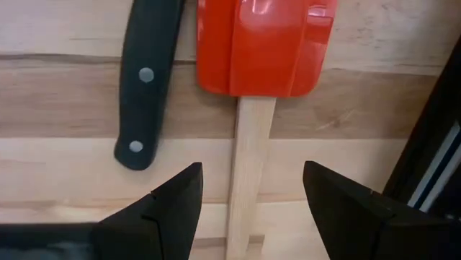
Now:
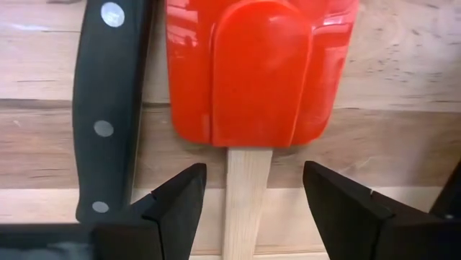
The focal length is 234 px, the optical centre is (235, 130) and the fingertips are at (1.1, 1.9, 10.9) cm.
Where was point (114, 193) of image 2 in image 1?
[148, 137]
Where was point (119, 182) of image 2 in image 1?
[151, 128]
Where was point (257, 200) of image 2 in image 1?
[261, 150]
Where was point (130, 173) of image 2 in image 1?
[160, 122]
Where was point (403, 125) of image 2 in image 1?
[377, 84]
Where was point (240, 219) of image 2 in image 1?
[247, 167]
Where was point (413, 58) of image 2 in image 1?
[384, 28]
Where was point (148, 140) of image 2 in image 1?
[174, 93]
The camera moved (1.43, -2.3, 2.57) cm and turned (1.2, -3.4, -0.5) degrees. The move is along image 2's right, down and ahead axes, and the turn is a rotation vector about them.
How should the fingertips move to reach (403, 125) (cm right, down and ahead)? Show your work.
Same point in image 1: (377, 84)
Lens distortion: small
Corrected for the turn = (377, 84) rotated by (-1.2, 3.4, 0.5) degrees = (397, 89)
Shift in y = 89 - 125 = -36 px
Pixels from centre = 89 - 130 = -41 px
Depth = (focal length * move down - pixels from centre * move ahead) / shift = (234 * (-2.3) - (-41) * 2.57) / (-36) = (-538.2 - (-105.37)) / (-36) = -432.83 / (-36) = 12.0 cm
Right of the camera = (x - centre x) * depth / focal length = (403 - 235) * 12.0 / 234 = 8.6 cm
Down from the camera = (y - centre y) * depth / focal length = (125 - 130) * 12.0 / 234 = -0.3 cm
Offset = (right, down, depth) - fingertips = (8.6, -0.3, 12.0) - (1.1, 1.9, 10.9) = (7.5, -2.2, 1.1) cm
Between the fingers? no
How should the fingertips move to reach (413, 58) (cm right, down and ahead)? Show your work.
Same point in image 1: (384, 28)
Lens distortion: small
Corrected for the turn = (384, 28) rotated by (-1.2, 3.4, 0.5) degrees = (404, 31)
Shift in y = 31 - 58 = -27 px
Pixels from centre = 31 - 130 = -99 px
Depth = (focal length * move down - pixels from centre * move ahead) / shift = (234 * (-2.3) - (-99) * 2.57) / (-27) = (-538.2 - (-254.43)) / (-27) = -283.77 / (-27) = 10.5 cm
Right of the camera = (x - centre x) * depth / focal length = (413 - 235) * 10.5 / 234 = 8.0 cm
Down from the camera = (y - centre y) * depth / focal length = (58 - 130) * 10.5 / 234 = -3.2 cm
Offset = (right, down, depth) - fingertips = (8.0, -3.2, 10.5) - (1.1, 1.9, 10.9) = (6.9, -5.1, -0.4) cm
Between the fingers? no
